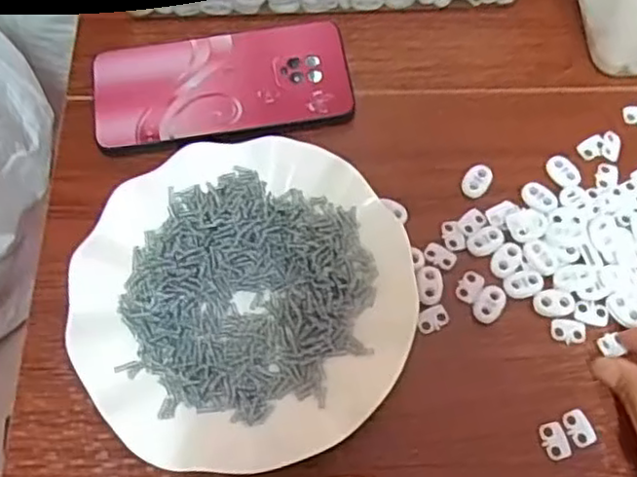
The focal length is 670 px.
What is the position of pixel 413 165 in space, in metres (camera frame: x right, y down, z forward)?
(0.060, -0.046, 0.424)

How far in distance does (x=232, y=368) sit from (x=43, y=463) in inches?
4.45

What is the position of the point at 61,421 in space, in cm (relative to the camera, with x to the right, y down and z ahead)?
(-14.1, 10.1, 37.0)

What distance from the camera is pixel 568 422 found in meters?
0.358

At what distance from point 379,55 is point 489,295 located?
183mm

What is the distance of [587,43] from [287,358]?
0.960 feet

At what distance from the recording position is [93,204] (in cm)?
40.4

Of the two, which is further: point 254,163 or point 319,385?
point 254,163

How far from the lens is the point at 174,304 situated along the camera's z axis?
0.373 m

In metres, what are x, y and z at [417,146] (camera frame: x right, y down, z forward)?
(0.063, -0.059, 0.431)

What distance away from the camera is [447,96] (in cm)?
44.7

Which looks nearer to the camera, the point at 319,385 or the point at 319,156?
the point at 319,385

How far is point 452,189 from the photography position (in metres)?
0.415

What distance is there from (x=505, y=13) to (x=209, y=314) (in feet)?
0.962

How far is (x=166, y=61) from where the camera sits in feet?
1.456

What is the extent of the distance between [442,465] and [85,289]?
214 mm

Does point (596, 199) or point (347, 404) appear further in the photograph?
point (596, 199)

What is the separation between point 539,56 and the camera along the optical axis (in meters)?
0.455

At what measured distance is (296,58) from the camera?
1.445ft

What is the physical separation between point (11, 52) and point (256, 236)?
45.2 cm

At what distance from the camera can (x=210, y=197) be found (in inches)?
15.46
